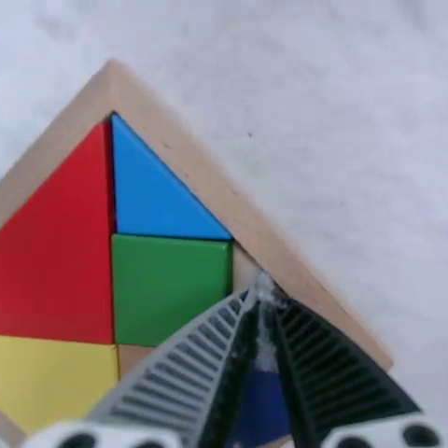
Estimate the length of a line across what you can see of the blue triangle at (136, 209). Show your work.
Physical span: about 2.4 cm
Opposite edges: (115, 229), (173, 175)
Apparent span = sqrt((173 - 115)^2 + (229 - 175)^2) = 79 px
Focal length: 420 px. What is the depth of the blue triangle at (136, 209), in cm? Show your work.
Distance from the camera = focal length * physical span / apparent span = 420 * 2.4 / 79 = 12.8 cm
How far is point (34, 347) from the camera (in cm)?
13.4
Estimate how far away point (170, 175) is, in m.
0.12
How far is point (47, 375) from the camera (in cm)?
13.6
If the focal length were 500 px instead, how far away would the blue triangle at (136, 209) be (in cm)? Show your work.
Distance from the camera = focal length * physical span / apparent span = 500 * 2.4 / 79 = 15.2 cm
